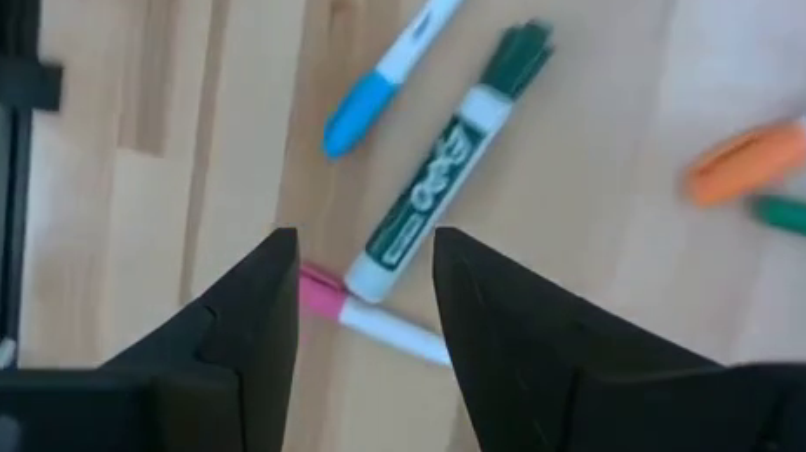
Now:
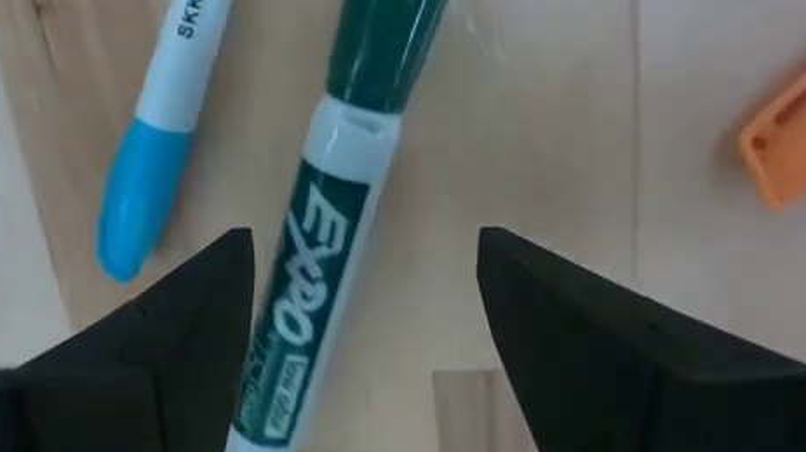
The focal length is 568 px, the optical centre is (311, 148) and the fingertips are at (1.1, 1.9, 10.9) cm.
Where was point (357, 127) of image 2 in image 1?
[488, 104]
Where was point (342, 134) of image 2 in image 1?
[479, 105]
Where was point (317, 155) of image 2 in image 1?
[463, 112]
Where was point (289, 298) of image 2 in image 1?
[425, 183]
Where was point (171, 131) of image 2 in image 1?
[390, 81]
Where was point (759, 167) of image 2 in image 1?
[696, 184]
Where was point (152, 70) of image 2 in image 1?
[391, 49]
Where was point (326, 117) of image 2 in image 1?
[473, 94]
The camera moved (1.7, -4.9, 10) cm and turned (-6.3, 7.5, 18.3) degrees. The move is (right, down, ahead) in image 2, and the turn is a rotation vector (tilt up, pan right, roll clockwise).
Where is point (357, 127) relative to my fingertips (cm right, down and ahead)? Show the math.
Match in image 1: (488, 104)
Lens distortion: small
With the camera's turn undone = (488, 104) rotated by (6.3, -7.5, -18.3) degrees = (381, 2)
Parallax in y = 2 - 127 = -125 px
Pixels from centre = 2 - 148 = -146 px
Depth = (focal length · move down - pixels from centre · move ahead) / parallax = (568 · (-4.9) - (-146) · 10) / (-125) = (-2783.2 - (-1460)) / (-125) = -1323.2 / (-125) = 10.6 cm
Right of the camera = (x - centre x) · depth / focal length = (357 - 311) · 10.6 / 568 = 0.9 cm
Down from the camera = (y - centre y) · depth / focal length = (127 - 148) · 10.6 / 568 = -0.4 cm
Offset = (right, down, depth) - fingertips = (0.9, -0.4, 10.6) - (1.1, 1.9, 10.9) = (-0.2, -2.3, -0.3) cm
If I closed now, would that point be between the fingertips? no
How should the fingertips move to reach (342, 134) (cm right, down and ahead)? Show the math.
Match in image 1: (479, 105)
Lens distortion: small
With the camera's turn undone = (479, 105) rotated by (6.3, -7.5, -18.3) degrees = (373, 6)
Parallax in y = 6 - 134 = -128 px
Pixels from centre = 6 - 148 = -142 px
Depth = (focal length · move down - pixels from centre · move ahead) / parallax = (568 · (-4.9) - (-142) · 10) / (-128) = (-2783.2 - (-1420)) / (-128) = -1363.2 / (-128) = 10.7 cm
Right of the camera = (x - centre x) · depth / focal length = (342 - 311) · 10.7 / 568 = 0.6 cm
Down from the camera = (y - centre y) · depth / focal length = (134 - 148) · 10.7 / 568 = -0.3 cm
Offset = (right, down, depth) - fingertips = (0.6, -0.3, 10.7) - (1.1, 1.9, 10.9) = (-0.5, -2.2, -0.2) cm
If I closed now, would that point be between the fingertips? no
